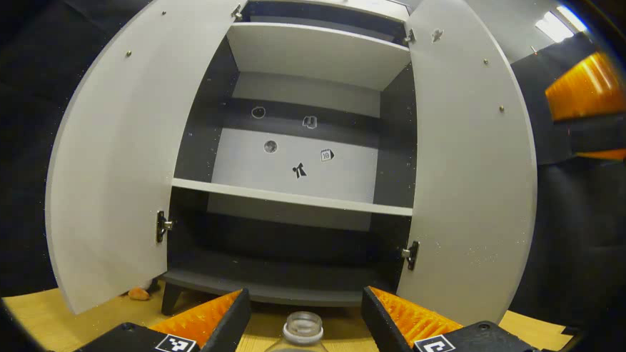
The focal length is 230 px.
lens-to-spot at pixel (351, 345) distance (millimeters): 353
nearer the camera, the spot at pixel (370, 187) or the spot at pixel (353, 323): spot at pixel (353, 323)
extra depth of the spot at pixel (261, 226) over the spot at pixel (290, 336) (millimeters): 458
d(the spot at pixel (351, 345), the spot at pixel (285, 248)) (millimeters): 345
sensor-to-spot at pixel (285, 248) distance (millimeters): 605
